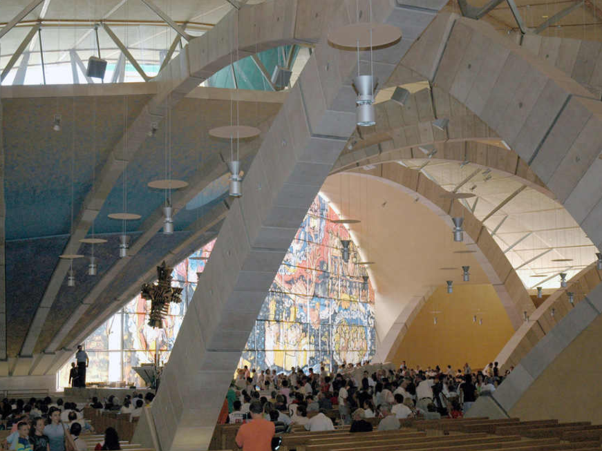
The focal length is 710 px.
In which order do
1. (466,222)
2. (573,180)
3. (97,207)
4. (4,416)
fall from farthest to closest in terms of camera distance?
(466,222)
(97,207)
(4,416)
(573,180)

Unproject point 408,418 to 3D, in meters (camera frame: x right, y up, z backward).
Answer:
(2.34, -4.18, -15.43)

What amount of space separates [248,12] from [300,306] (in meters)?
26.8

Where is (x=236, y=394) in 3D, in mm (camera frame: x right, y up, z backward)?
(-2007, -5285, -22102)

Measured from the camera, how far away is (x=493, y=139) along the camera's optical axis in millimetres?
21567

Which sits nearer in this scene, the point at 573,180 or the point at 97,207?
the point at 573,180

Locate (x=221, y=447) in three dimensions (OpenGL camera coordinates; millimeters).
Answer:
(-1519, -4252, -13520)

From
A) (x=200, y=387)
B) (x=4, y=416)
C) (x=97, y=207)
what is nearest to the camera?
(x=200, y=387)

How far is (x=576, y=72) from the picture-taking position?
1419 centimetres

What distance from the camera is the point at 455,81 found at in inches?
420

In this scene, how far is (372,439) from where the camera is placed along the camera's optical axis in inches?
433

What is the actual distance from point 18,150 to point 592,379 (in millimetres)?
15024

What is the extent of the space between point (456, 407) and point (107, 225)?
44.1 feet

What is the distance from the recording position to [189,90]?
16.2 m

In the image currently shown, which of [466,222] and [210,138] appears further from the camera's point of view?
[466,222]

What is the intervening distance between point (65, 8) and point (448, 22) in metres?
11.3

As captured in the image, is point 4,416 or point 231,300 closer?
point 231,300

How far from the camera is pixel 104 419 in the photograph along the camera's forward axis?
18424mm

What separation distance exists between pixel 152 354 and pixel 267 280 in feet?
77.2

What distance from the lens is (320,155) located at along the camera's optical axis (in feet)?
29.6

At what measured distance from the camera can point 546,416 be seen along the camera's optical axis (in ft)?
50.2

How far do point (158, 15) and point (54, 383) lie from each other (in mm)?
20532

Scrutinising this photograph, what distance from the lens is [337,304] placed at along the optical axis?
4171cm
